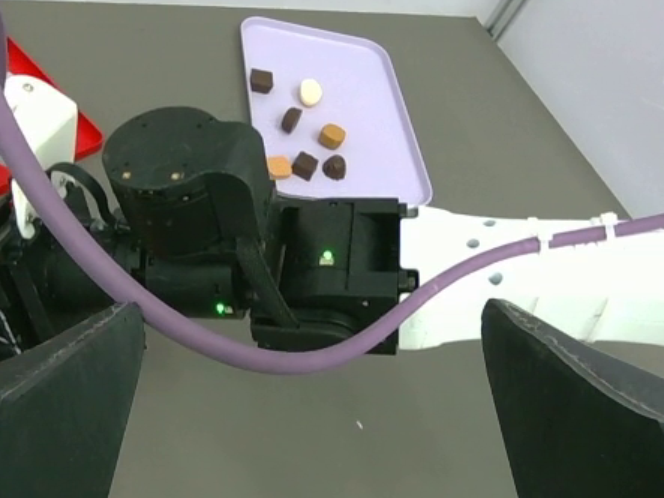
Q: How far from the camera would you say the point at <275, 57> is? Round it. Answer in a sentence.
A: From the lens, the point at <275, 57> is about 77 cm away.
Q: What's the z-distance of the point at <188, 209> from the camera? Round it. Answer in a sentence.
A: The depth of the point at <188, 209> is 26 cm.
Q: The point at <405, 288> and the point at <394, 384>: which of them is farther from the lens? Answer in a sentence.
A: Of the point at <405, 288> and the point at <394, 384>, the more distant from the viewpoint is the point at <394, 384>.
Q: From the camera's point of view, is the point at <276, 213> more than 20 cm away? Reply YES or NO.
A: YES.
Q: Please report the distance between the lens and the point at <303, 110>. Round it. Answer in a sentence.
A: The z-distance from the camera to the point at <303, 110> is 73 cm.
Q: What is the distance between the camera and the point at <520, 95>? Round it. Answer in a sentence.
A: From the viewpoint of this photo, the point at <520, 95> is 95 cm away.
